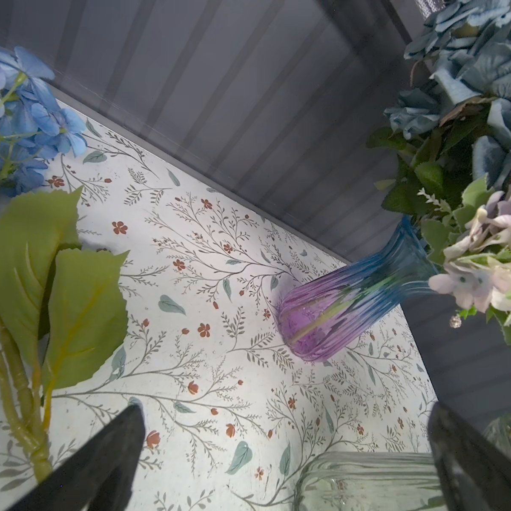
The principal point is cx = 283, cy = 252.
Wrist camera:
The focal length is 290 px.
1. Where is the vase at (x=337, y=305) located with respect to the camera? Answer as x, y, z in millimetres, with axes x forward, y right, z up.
(371, 67, -61)
